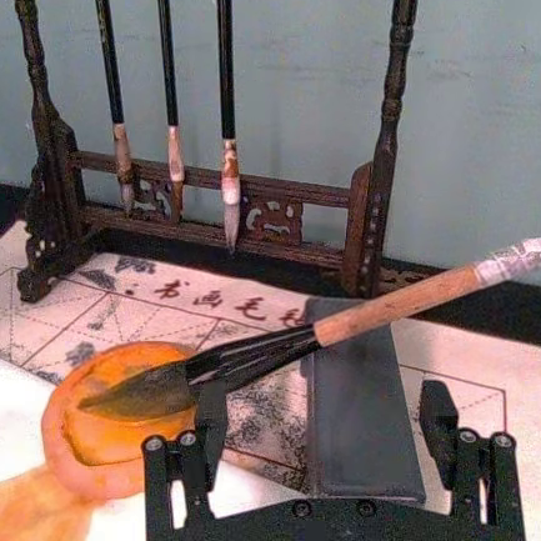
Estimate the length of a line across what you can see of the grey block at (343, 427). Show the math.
True size: about 4.4 cm
Opposite edges: (308, 435), (407, 414)
Size in pixels = sqrt((407 - 308)^2 + (435 - 414)^2) = 101 px
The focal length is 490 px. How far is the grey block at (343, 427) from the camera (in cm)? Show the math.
Depth = focal length * true size / size in pixels = 490 * 4.4 / 101 = 21.3 cm
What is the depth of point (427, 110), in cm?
39.4
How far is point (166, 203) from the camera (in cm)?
36.8
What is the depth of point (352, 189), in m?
0.31
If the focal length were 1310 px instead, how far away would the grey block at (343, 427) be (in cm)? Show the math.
Depth = focal length * true size / size in pixels = 1310 * 4.4 / 101 = 57.1 cm
